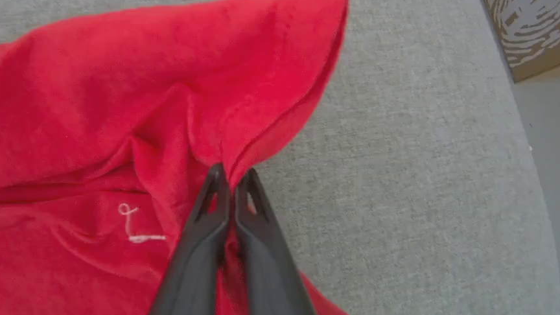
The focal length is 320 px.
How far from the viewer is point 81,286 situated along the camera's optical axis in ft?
0.394

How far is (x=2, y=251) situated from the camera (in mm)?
113

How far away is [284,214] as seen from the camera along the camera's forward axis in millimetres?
154

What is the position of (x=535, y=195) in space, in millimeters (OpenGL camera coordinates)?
(145, -21, -203)

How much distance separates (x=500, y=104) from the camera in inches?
8.32

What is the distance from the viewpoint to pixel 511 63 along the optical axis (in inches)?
27.01

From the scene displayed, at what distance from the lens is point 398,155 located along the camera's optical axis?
179 millimetres

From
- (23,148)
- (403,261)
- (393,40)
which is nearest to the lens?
(23,148)

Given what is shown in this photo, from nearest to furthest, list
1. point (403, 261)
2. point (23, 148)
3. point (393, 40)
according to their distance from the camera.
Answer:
point (23, 148) < point (403, 261) < point (393, 40)

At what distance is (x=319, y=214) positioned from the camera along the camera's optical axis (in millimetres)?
160

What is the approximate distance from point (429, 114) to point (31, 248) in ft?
0.670

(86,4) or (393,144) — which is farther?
(393,144)

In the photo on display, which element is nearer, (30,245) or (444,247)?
(30,245)

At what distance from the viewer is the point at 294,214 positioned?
15.6 centimetres

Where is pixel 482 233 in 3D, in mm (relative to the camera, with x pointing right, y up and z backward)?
(105, -39, -187)

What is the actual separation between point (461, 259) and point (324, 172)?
84mm

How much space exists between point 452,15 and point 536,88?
2.186 feet

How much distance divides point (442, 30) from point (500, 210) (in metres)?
0.110

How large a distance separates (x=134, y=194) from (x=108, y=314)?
0.157ft

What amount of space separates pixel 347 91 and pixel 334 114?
1.6cm

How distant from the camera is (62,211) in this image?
0.115 meters

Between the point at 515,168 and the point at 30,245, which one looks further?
the point at 515,168

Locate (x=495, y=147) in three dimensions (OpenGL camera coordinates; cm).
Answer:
(12.3, 0.6, -20.1)
